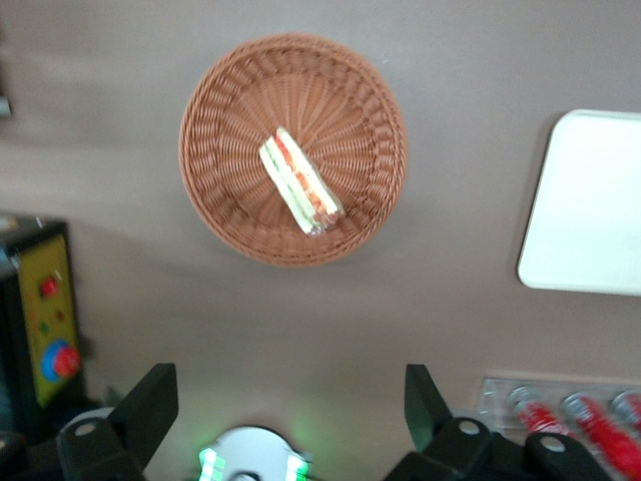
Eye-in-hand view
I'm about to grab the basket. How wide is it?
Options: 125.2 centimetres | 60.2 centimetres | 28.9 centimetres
28.9 centimetres

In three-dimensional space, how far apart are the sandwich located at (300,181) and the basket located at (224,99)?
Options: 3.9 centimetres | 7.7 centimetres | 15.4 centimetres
15.4 centimetres

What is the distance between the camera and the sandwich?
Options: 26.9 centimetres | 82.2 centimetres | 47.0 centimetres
47.0 centimetres

